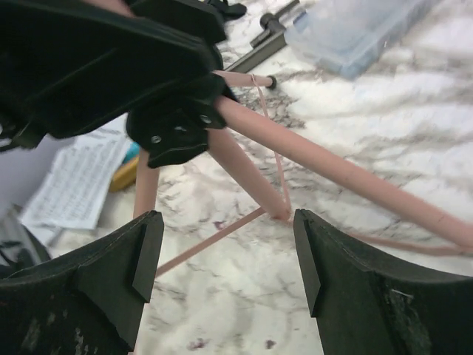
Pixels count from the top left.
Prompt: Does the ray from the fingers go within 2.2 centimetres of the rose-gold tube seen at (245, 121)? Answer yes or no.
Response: no

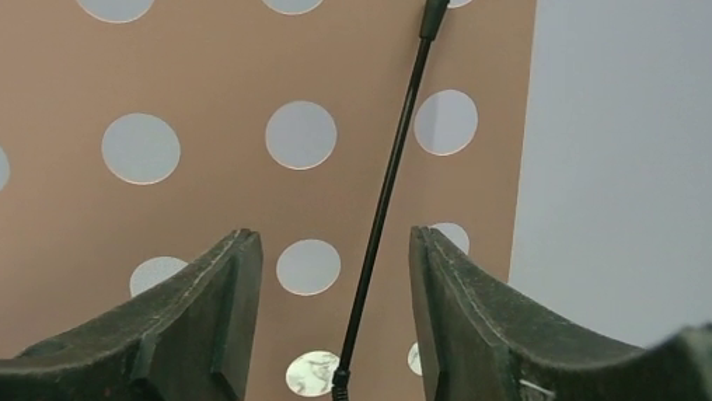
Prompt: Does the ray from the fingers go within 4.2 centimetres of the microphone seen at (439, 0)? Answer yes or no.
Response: no

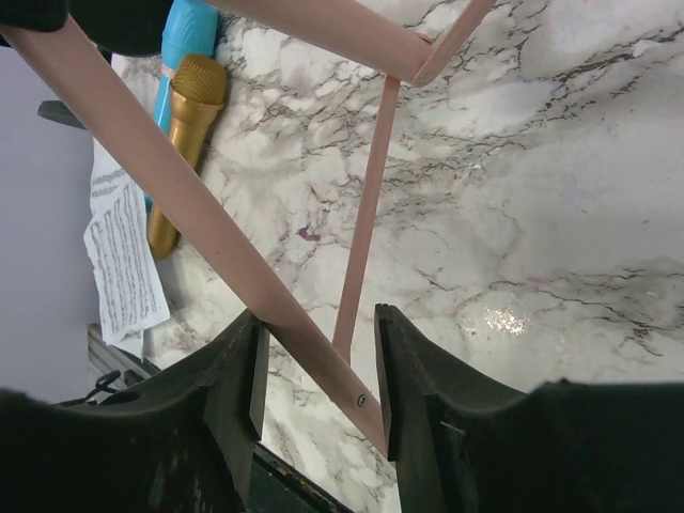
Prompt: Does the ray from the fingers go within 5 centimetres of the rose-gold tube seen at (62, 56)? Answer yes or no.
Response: no

